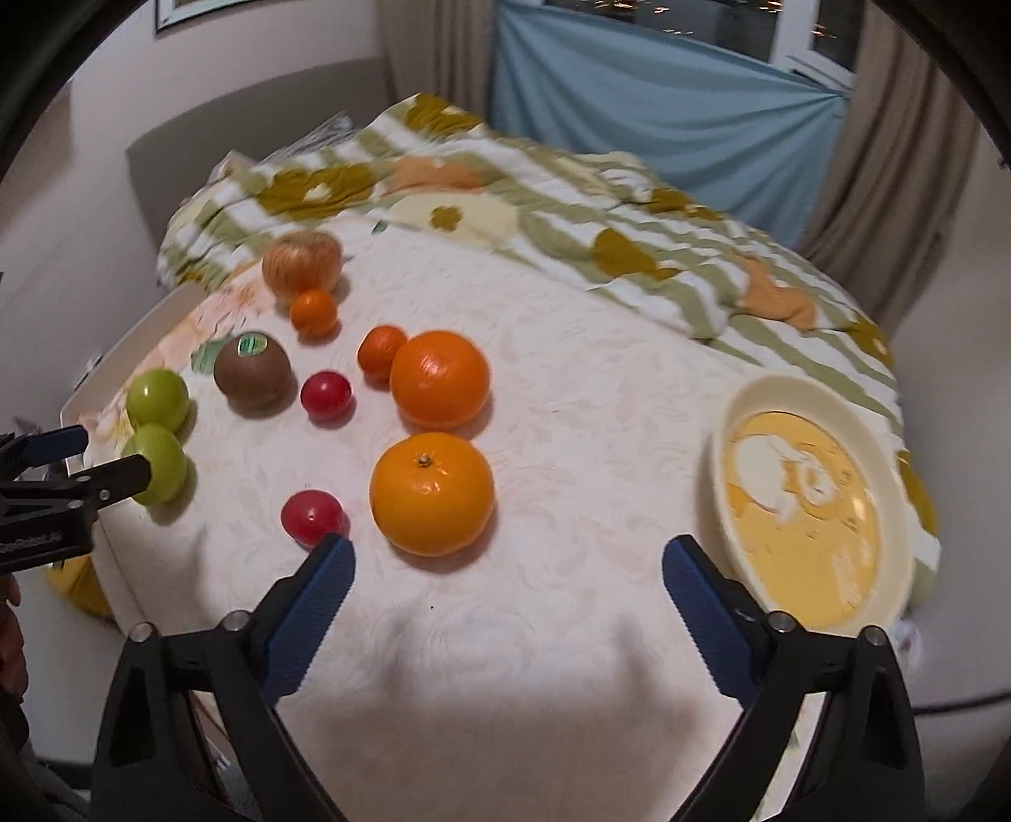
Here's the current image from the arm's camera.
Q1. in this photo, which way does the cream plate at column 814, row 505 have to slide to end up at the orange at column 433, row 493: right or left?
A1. left

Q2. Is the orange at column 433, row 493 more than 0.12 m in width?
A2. No.

